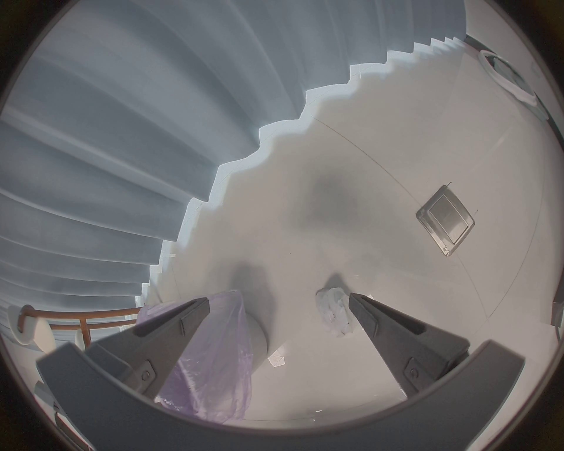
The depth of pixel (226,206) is forty-eight centimetres.
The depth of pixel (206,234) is fifty centimetres.
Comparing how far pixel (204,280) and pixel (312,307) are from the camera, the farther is pixel (204,280).
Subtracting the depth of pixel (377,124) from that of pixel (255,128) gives nine centimetres.
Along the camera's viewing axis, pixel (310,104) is forty-two centimetres out.
